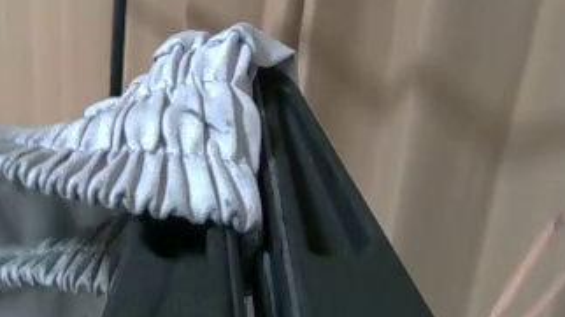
[INFO] nearer item, point (360, 46) vs point (23, 2): Point (360, 46)
[INFO] deeper of point (541, 176) and point (4, 76): Point (4, 76)
[INFO] spatial distance point (479, 62) to point (446, 249): 228mm
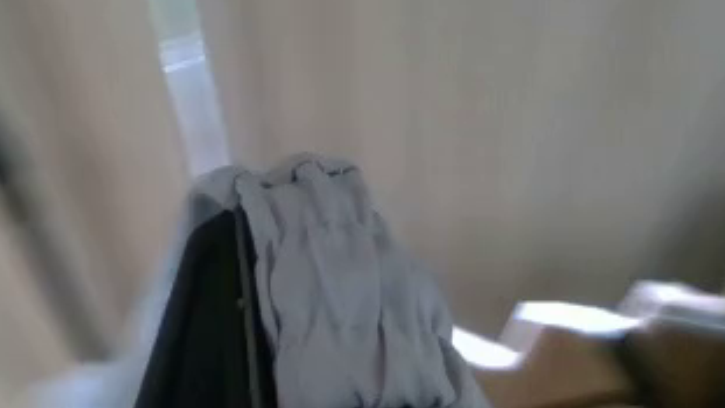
[INFO] nearer item, point (702, 269) vs point (45, 64): Point (45, 64)
[INFO] deeper of point (453, 24) and point (635, 285): Point (635, 285)
[INFO] spatial distance point (702, 269) to point (3, 378): 1067mm
